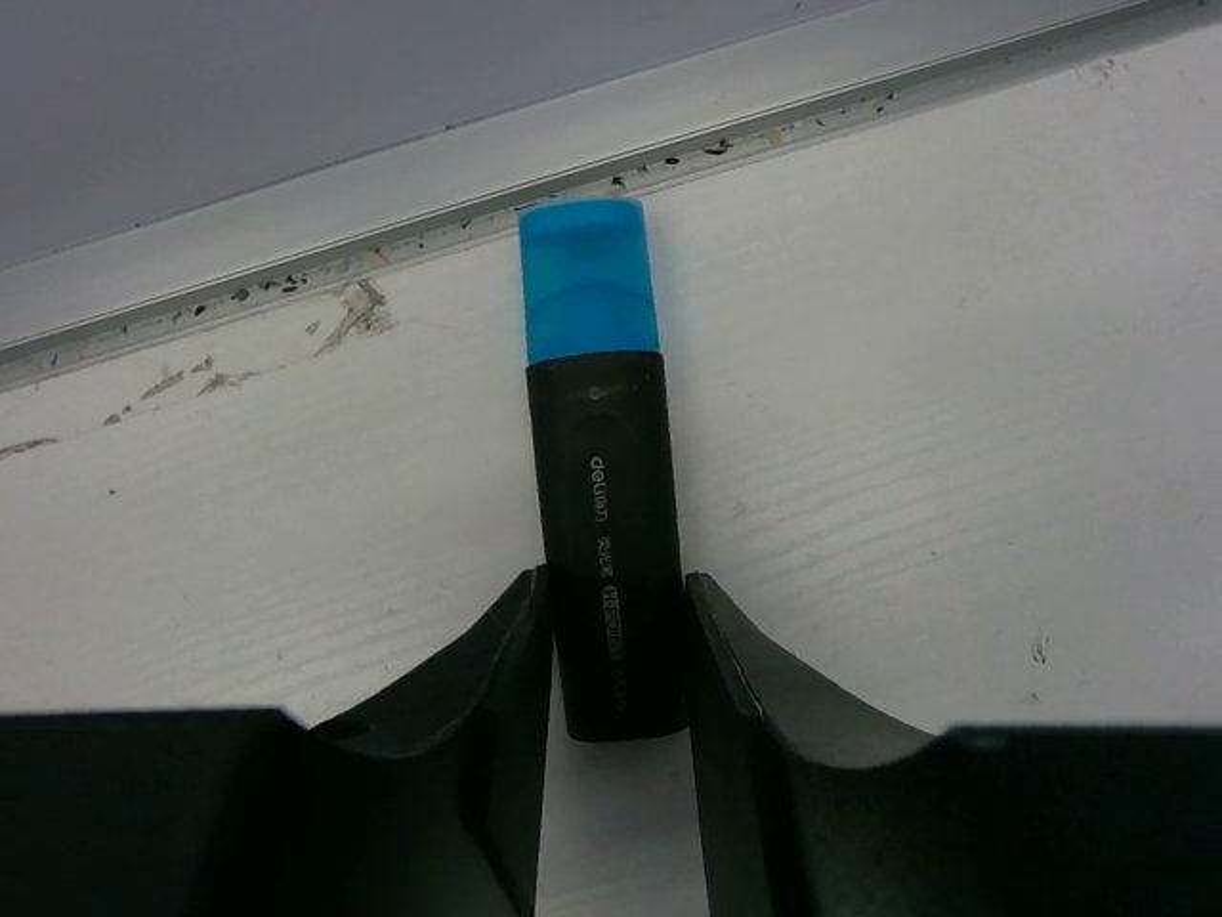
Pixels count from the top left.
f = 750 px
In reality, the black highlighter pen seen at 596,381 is 25 millimetres wide.
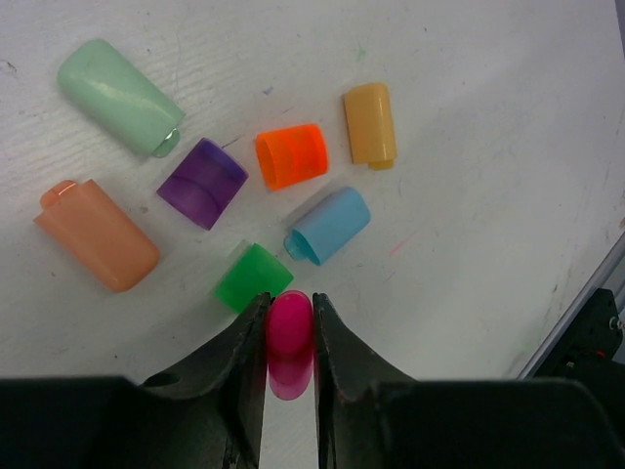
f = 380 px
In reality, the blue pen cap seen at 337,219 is 24 millimetres wide.
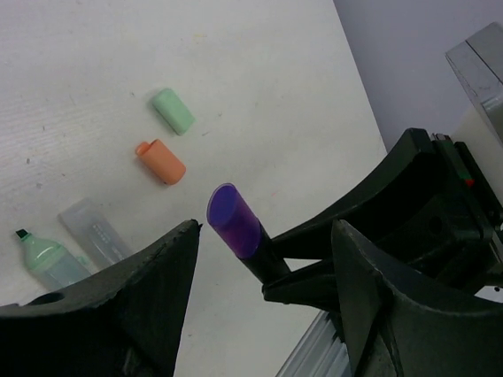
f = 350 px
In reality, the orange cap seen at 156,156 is 23 millimetres wide.
